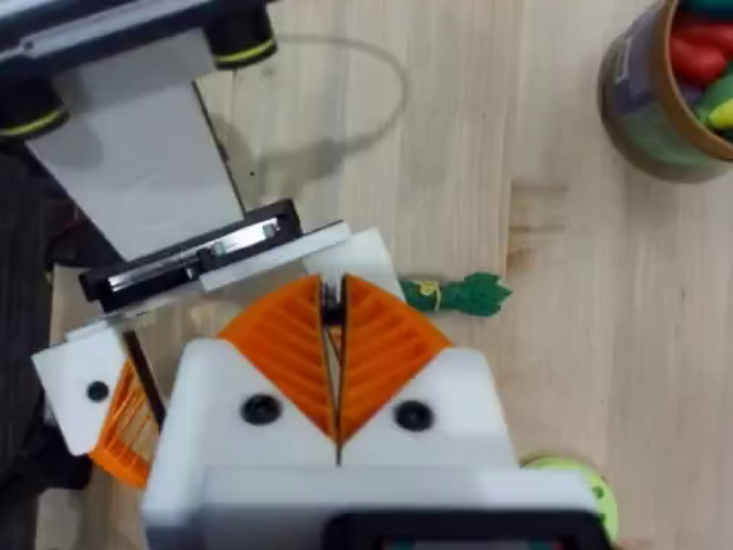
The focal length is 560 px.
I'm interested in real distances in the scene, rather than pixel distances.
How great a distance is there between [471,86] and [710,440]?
13.70 inches

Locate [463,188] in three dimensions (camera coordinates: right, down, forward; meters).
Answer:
(0.077, -0.070, 0.455)

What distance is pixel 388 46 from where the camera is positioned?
0.448m

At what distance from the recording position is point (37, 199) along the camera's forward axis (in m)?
1.263

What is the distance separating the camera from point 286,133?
440mm

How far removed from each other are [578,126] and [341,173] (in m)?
0.196

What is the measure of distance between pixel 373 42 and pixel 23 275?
3.820 ft

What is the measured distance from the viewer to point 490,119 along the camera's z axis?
17.99 inches

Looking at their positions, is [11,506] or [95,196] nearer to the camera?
[95,196]

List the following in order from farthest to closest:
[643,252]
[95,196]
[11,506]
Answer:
[643,252], [11,506], [95,196]

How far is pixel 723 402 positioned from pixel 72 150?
51.1 centimetres

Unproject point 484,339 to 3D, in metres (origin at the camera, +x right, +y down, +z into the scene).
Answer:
(0.094, 0.052, 0.458)

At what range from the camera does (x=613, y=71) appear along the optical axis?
44.1 cm

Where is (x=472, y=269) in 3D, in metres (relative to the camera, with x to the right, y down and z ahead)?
(0.084, -0.004, 0.456)

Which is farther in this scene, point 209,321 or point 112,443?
point 209,321

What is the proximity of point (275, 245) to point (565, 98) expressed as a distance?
32.1 cm

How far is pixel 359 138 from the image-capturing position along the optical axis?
446mm

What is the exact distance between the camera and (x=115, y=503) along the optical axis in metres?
0.429

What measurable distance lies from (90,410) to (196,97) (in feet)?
0.520

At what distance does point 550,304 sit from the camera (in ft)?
1.519

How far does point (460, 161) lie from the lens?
1.492 ft

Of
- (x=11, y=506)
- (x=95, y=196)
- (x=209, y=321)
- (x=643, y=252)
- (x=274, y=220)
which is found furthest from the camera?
(x=643, y=252)

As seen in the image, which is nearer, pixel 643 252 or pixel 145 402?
pixel 145 402
